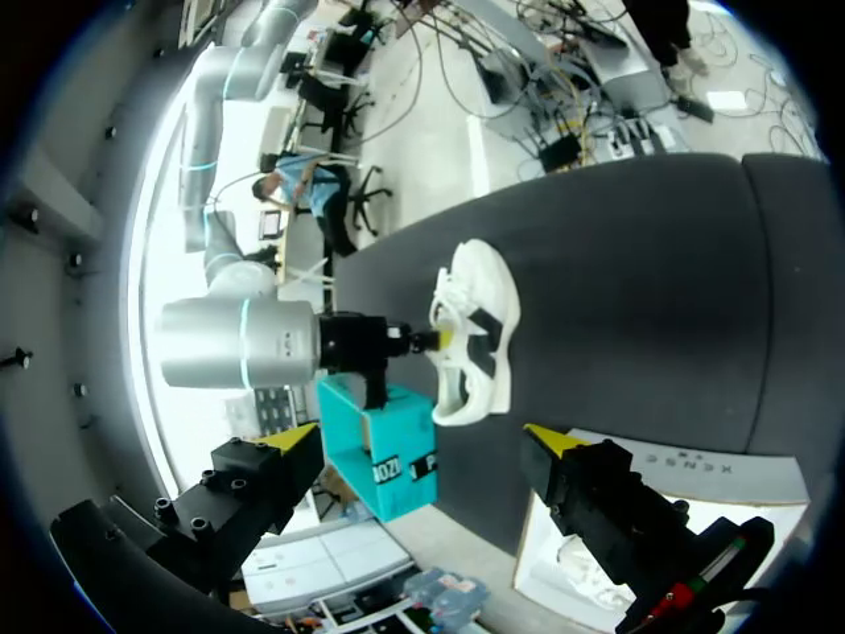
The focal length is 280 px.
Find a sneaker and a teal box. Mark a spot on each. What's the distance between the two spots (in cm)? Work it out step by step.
Sneaker: at (477, 300), depth: about 40.6 cm
Teal box: at (394, 478), depth: about 53.0 cm
Gap in the image plane: about 39.2 cm
Depth gap = 53.0 - 40.6 = 12.4 cm
Total distance = sqrt(gap in the image plane^2 + depth gap^2) = sqrt(39.2^2 + 12.4^2) = 41.1 cm
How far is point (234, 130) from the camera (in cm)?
234.3
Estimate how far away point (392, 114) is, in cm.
210.5
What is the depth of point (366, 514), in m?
2.766
